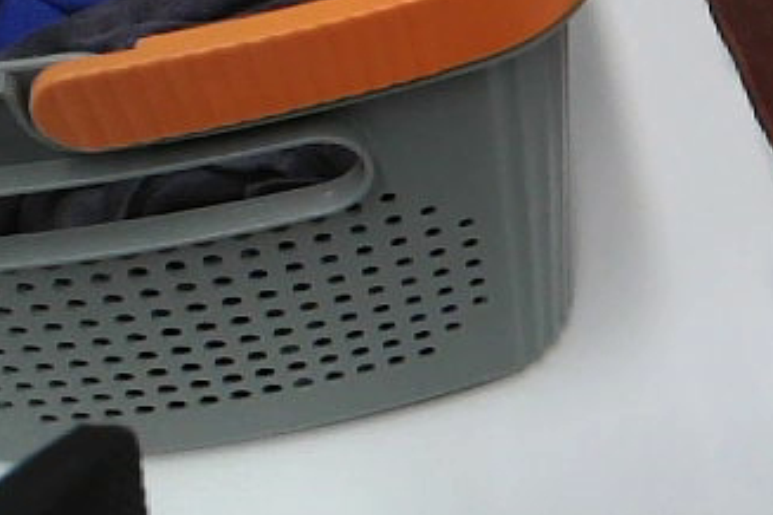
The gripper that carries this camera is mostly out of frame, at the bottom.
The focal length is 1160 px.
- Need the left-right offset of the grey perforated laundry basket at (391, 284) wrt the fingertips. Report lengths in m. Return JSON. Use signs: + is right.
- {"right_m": -0.048}
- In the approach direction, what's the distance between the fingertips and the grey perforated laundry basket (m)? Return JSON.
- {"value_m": 0.221}
